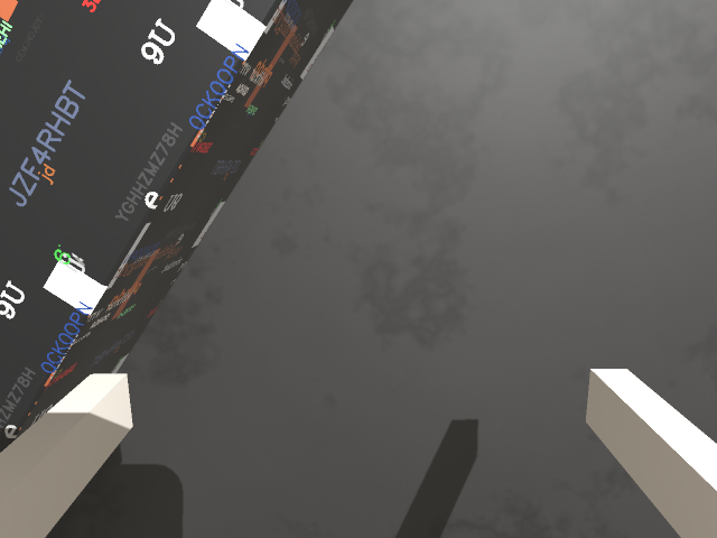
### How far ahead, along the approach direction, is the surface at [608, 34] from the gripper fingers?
Moving straight along its axis, the tool tip reaches the level of the surface at [608, 34] after 5.7 cm.

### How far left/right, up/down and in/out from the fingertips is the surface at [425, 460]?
For the tool tip to get to the surface at [425, 460], move it 2.1 cm to the right, 4.8 cm down and 5.4 cm forward.

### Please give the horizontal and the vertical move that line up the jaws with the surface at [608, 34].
Relative to where the gripper currently aims, the surface at [608, 34] lies 6.8 cm to the right and 7.9 cm up.

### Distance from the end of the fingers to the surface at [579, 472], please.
Measured at the fingertips, my distance to the surface at [579, 472] is 10.2 cm.

